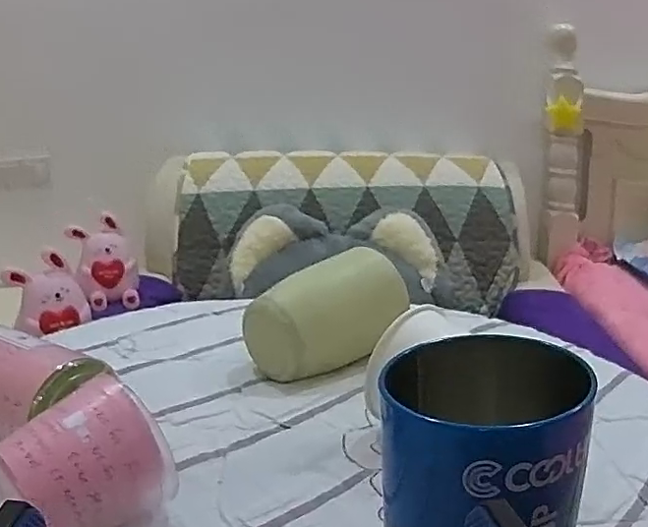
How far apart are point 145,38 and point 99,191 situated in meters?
0.383

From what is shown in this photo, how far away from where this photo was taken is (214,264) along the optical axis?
3.751 ft

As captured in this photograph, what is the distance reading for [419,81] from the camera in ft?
4.195

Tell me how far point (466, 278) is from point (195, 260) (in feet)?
1.702

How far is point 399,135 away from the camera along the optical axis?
1.313 metres

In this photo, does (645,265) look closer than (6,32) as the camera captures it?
Yes

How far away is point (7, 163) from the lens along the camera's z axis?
4.514 feet

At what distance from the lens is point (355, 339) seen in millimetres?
419

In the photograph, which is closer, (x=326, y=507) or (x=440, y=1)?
(x=326, y=507)

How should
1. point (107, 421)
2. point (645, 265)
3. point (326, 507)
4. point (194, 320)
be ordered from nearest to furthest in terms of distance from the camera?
point (107, 421)
point (326, 507)
point (194, 320)
point (645, 265)

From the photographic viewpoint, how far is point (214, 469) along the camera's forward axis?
0.304m

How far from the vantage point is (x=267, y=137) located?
1.331m

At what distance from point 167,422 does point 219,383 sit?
60 mm

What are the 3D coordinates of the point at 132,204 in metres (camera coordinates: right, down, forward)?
(-0.451, -0.146, 1.389)

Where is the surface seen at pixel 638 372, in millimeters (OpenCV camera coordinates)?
(452, 139, 771)

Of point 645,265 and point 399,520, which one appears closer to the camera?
point 399,520

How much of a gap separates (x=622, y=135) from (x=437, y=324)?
1.133 meters

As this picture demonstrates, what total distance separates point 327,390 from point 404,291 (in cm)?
9.6

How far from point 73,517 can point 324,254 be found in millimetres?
840

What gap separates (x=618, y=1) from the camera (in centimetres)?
119.1

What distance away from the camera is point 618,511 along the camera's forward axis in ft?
0.851

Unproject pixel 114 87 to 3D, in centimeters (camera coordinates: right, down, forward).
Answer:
(-47.4, -42.2, 131.4)

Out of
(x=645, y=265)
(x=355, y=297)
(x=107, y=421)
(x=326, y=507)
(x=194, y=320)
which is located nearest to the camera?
(x=107, y=421)
